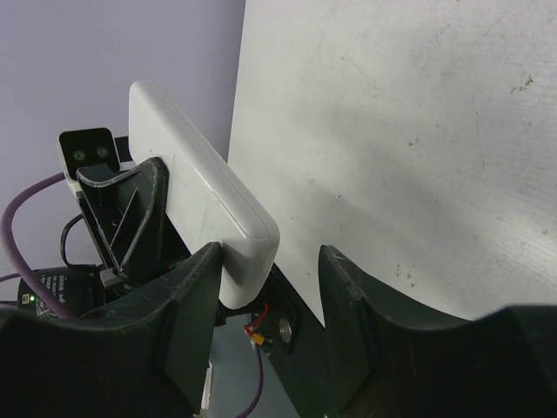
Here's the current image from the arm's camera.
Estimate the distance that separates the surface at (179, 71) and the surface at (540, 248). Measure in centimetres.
57.8 cm
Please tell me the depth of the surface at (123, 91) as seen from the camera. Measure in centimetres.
57.0 cm
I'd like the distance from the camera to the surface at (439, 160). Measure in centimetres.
23.9 cm
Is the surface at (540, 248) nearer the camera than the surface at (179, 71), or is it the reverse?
the surface at (540, 248)
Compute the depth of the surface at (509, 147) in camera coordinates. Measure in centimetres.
19.7 cm
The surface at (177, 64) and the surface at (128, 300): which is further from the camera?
the surface at (177, 64)
